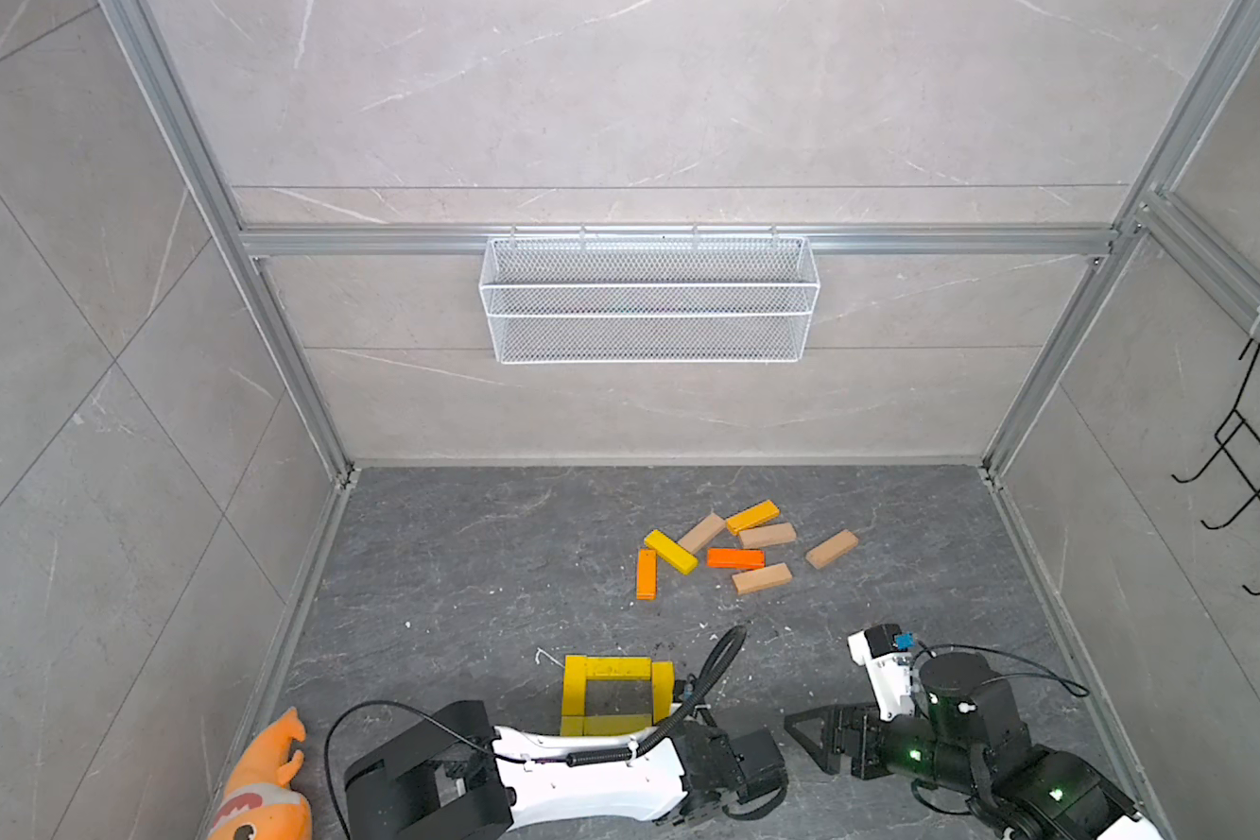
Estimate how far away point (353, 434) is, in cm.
122.3
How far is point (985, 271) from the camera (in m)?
0.994
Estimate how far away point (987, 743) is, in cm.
56.5
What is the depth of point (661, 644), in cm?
100.5
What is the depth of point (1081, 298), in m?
1.000
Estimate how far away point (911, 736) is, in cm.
64.4
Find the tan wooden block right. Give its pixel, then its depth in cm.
(823, 553), 109.9 cm
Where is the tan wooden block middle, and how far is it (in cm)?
(783, 533), 112.8 cm
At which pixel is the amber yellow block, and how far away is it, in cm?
(766, 510), 115.4 cm
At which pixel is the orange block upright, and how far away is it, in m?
(647, 559), 1.084 m
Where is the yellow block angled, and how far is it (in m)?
(666, 548), 1.103 m
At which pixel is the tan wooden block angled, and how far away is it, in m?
(701, 534), 1.126 m
